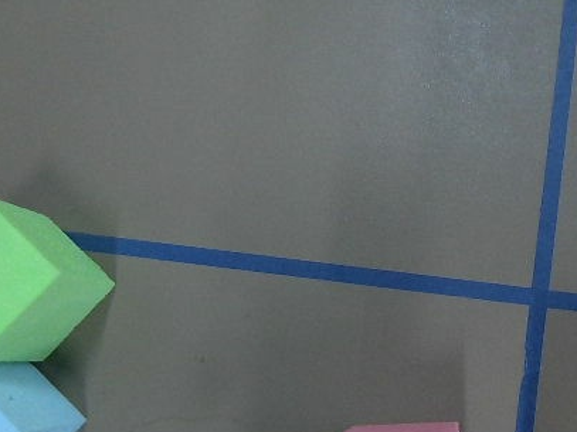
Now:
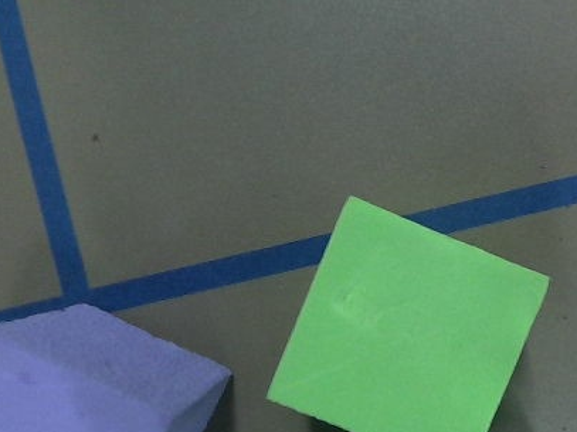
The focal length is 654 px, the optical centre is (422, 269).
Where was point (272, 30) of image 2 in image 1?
[42, 106]
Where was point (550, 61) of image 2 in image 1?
[182, 177]
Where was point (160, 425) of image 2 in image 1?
out of view
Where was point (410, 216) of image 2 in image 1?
[71, 233]
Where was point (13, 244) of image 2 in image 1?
out of view
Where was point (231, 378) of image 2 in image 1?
out of view
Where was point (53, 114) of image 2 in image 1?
out of view
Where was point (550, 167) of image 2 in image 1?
[158, 235]
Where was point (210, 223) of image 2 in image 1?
out of view
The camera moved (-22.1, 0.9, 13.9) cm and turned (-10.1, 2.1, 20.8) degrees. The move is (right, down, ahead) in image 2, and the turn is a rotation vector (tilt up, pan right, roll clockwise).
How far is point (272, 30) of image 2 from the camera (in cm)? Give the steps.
Same point in image 1: (42, 106)
Lens distortion: small
Corrected for the turn = (42, 106) rotated by (10.1, -2.1, -20.8) degrees = (-65, 138)
Disparity in x = -65 - 272 = -337 px
Pixels from centre = -65 - 422 = -487 px
Depth = (focal length * move right - pixels from centre * move ahead) / disparity = (654 * (-22.1) - (-487) * 13.9) / (-337) = (-14453.4 - (-6769.3)) / (-337) = -7684.1 / (-337) = 22.8 cm
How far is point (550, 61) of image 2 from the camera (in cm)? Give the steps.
Same point in image 1: (182, 177)
Lens distortion: small
Corrected for the turn = (182, 177) rotated by (10.1, -2.1, -20.8) degrees = (108, 157)
Disparity in x = 108 - 550 = -442 px
Pixels from centre = 108 - 422 = -314 px
Depth = (focal length * move right - pixels from centre * move ahead) / disparity = (654 * (-22.1) - (-314) * 13.9) / (-442) = (-14453.4 - (-4364.6)) / (-442) = -10088.8 / (-442) = 22.8 cm
